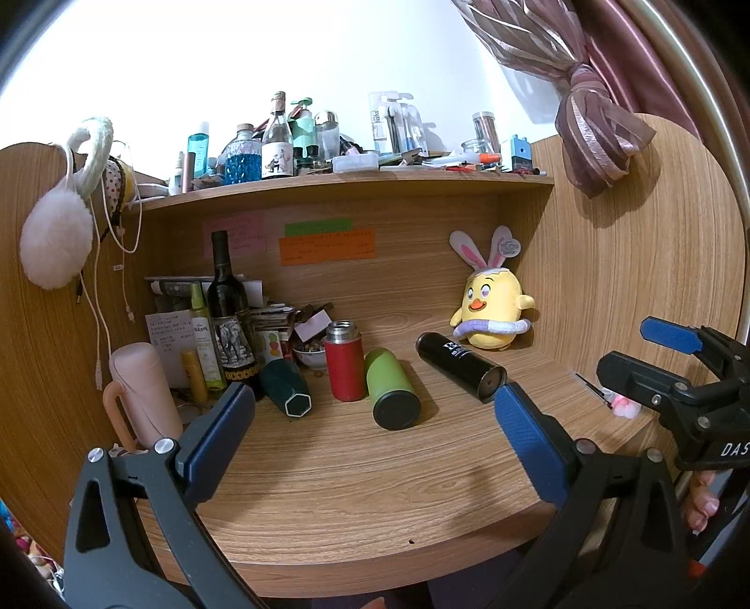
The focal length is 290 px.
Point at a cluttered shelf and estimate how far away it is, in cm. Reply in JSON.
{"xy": [347, 181], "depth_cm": 38.5}
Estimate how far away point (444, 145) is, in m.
0.63
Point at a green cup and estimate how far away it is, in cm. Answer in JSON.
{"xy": [392, 396], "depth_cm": 36.5}
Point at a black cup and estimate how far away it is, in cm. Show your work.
Pixel: (462, 366)
Endpoints: (449, 379), (470, 350)
Span in pixels = sqrt((470 - 449)^2 + (379 - 350)^2) = 36 px
True span ≈ 6.1 cm
Distance from the camera = focal length * true span / span in pixels = 290 * 6.1 / 36 = 49.1 cm
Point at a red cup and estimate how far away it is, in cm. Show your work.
Pixel: (345, 368)
Endpoints: (326, 363), (364, 358)
Span in pixels = sqrt((364 - 326)^2 + (363 - 358)^2) = 38 px
True span ≈ 6.1 cm
Distance from the camera = focal length * true span / span in pixels = 290 * 6.1 / 38 = 46.6 cm
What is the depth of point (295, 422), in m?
0.41
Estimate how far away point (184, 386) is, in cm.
44.9
